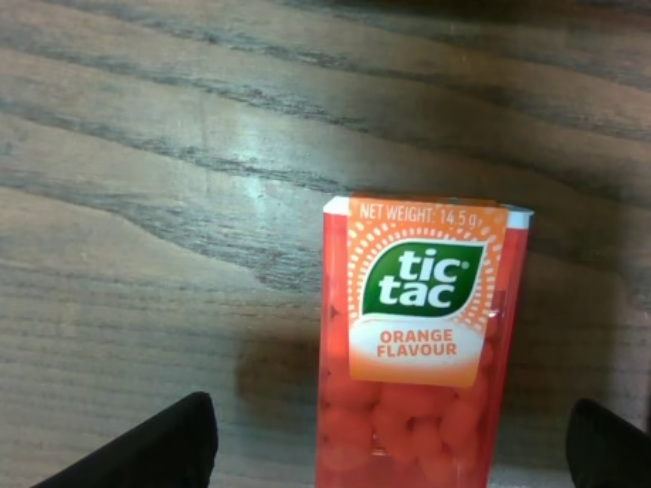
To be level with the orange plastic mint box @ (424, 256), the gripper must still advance 0.2 in.
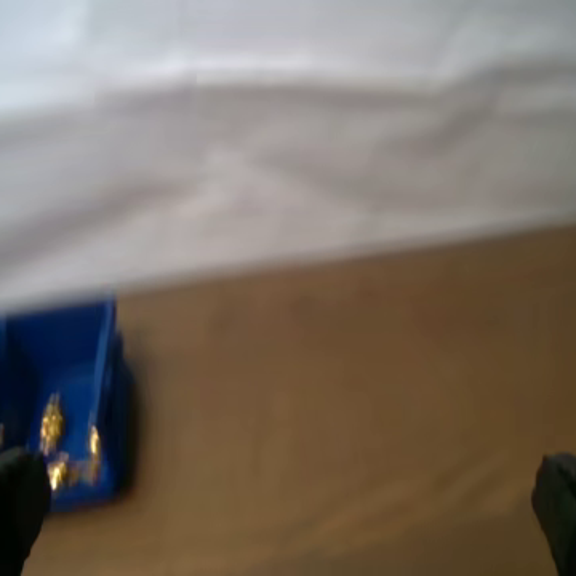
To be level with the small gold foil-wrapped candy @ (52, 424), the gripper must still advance 10.3 in.
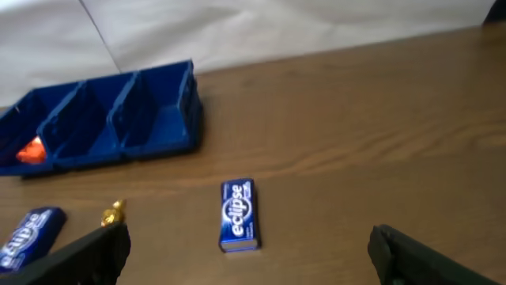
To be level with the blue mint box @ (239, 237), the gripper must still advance 4.0 in.
